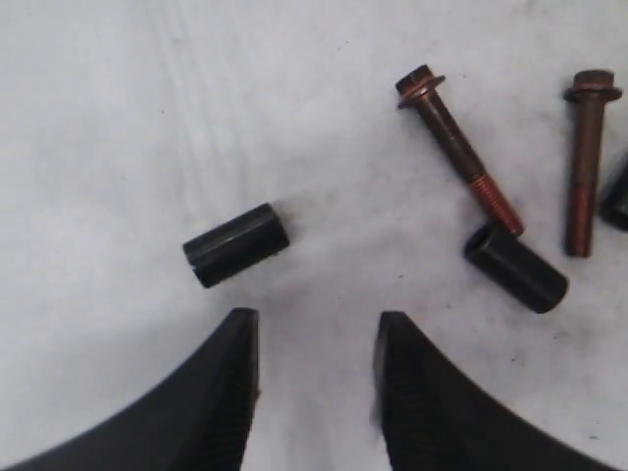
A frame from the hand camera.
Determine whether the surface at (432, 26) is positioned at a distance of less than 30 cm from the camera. Yes.
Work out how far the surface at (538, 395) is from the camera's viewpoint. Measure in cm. 18.1 cm.
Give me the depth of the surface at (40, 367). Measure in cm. 16.0 cm.
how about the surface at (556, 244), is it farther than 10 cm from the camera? Yes.
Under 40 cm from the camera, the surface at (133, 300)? Yes.
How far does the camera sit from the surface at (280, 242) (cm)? 15.8 cm.
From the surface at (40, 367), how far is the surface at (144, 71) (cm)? 10.6 cm.
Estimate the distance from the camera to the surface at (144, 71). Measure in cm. 17.3 cm.
